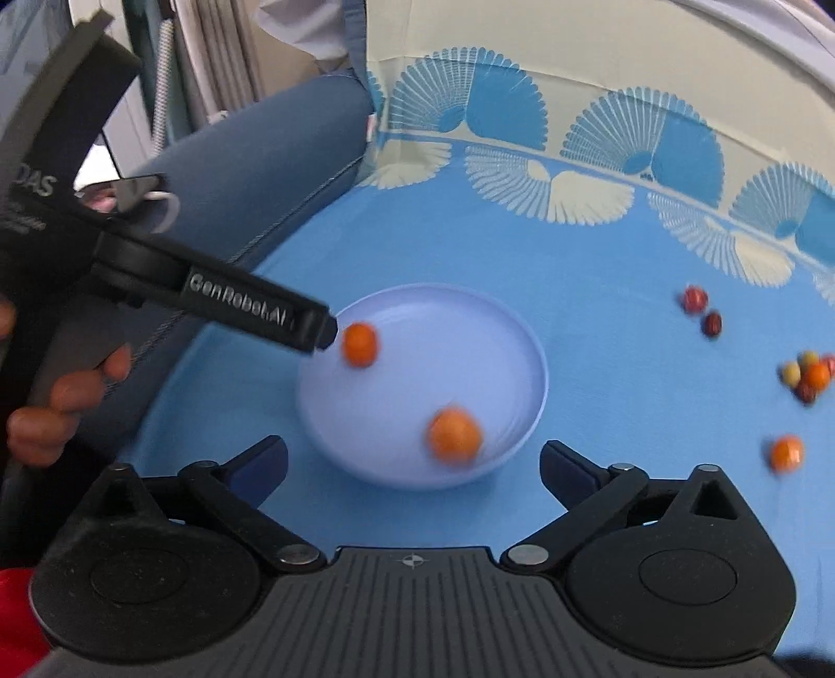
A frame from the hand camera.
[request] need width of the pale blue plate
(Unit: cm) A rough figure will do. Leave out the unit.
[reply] 20
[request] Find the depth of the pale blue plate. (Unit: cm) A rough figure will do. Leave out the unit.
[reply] 33
